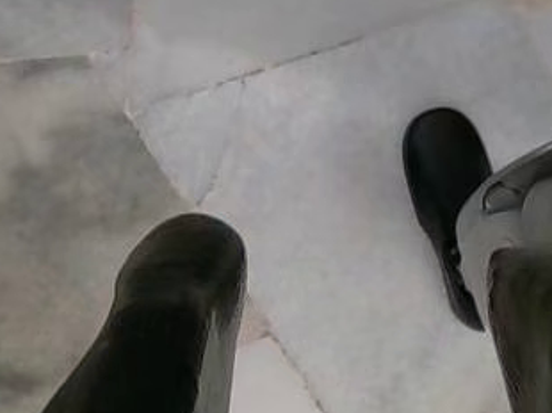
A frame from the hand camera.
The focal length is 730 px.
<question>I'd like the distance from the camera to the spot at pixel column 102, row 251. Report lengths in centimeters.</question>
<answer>roughly 65.1 cm</answer>
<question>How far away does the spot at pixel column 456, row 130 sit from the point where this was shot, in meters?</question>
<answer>roughly 0.585 m</answer>
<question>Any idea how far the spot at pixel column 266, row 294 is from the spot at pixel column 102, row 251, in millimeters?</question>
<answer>roughly 151 mm</answer>
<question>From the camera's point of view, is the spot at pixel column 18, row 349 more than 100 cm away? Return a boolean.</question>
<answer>false</answer>
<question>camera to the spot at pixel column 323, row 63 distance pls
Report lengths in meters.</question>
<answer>roughly 0.608 m</answer>
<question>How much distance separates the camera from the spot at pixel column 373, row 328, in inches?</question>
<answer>roughly 24.6 in</answer>
